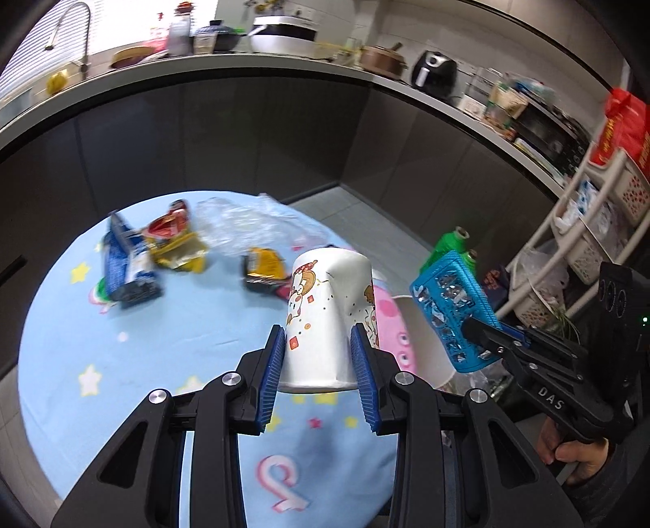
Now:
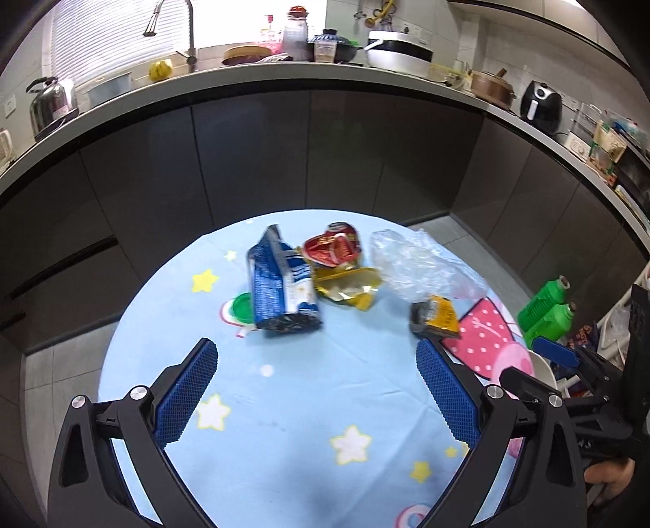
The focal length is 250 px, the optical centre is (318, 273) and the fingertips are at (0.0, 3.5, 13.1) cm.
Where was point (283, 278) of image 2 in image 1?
[128, 255]
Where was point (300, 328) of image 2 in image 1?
[147, 296]
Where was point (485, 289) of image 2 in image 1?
[324, 237]
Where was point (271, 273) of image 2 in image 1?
[121, 254]
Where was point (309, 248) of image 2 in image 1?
[154, 228]
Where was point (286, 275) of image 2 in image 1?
[130, 252]
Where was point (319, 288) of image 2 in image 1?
[161, 260]
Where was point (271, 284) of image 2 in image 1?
[119, 262]
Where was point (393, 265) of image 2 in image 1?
[215, 226]
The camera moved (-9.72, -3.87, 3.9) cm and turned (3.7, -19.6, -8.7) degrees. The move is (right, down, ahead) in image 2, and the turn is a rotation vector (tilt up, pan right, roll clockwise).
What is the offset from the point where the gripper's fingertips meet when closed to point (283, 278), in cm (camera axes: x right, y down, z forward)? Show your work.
Match in image 1: (128, 255)
Lens distortion: too large to triangulate
Depth by eye ≈ 27.4 cm
Right of the camera ≈ -4.0 cm
Down from the camera ≈ 0.5 cm
From the fingertips = (right, down, depth) - fingertips = (-4.0, 0.5, 27.4) - (0.0, 3.5, 13.1) = (-4.0, -3.0, 14.3) cm
Would closing now pinch that exact spot? no
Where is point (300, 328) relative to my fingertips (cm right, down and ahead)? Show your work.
Match in image 1: (147, 296)
Lens distortion: too large to triangulate
Depth by eye ≈ 26.6 cm
Right of the camera ≈ -2.0 cm
Down from the camera ≈ 6.0 cm
From the fingertips = (right, down, depth) - fingertips = (-2.0, 6.0, 26.6) - (0.0, 3.5, 13.1) = (-2.0, 2.5, 13.5) cm
Would closing now pinch that exact spot? no
